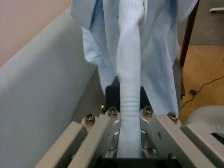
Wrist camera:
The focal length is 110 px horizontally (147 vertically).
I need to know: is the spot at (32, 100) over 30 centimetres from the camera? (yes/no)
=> Yes.
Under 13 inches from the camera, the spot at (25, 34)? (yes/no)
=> No.
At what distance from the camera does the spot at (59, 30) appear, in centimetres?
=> About 66 centimetres from the camera.
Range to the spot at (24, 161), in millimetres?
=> Depth: 508 millimetres.
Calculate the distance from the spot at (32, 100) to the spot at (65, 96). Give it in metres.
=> Best guess: 0.19 metres.
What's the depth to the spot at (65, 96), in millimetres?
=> 695 millimetres or so.
